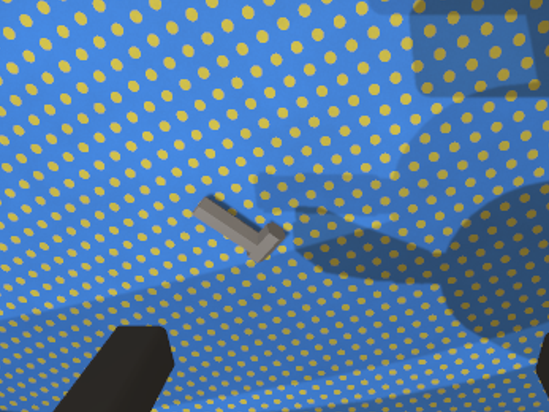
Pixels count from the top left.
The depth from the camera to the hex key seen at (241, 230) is 17 centimeters.
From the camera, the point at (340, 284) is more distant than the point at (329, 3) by 5 centimeters.
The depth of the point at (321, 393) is 22 centimeters.
